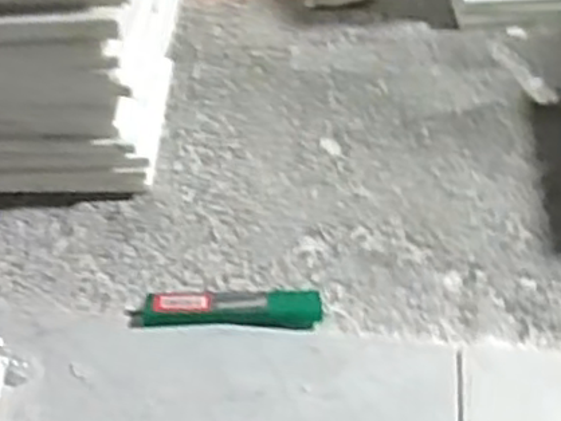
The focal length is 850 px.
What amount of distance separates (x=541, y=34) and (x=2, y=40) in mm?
460

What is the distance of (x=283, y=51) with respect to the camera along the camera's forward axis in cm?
75.3

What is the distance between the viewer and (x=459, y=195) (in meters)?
0.63

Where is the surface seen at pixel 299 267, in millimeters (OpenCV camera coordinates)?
(13, 40, 586)

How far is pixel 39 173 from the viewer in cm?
61.9

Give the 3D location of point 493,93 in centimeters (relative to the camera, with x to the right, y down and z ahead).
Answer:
(17.4, -9.5, 71.1)

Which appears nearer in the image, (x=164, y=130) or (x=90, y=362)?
(x=90, y=362)

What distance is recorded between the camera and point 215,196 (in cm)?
63.5

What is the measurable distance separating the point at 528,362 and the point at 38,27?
364 millimetres

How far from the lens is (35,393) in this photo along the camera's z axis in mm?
505

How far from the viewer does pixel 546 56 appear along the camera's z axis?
2.422ft

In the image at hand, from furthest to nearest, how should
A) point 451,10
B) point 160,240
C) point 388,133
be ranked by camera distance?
point 451,10 > point 388,133 > point 160,240

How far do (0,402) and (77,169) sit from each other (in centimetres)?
18.5

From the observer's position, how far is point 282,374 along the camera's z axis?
0.52m

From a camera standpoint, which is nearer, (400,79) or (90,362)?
(90,362)

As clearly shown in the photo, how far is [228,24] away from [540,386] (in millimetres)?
432

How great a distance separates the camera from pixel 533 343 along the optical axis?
54.6 centimetres

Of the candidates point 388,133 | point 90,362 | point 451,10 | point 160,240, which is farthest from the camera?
point 451,10

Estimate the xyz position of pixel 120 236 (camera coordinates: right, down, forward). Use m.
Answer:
(-0.115, 0.019, 0.607)

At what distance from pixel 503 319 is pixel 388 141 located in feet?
0.60

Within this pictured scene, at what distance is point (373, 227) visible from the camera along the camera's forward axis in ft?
2.01

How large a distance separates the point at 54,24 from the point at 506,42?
0.41 m

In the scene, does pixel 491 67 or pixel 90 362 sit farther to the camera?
pixel 491 67
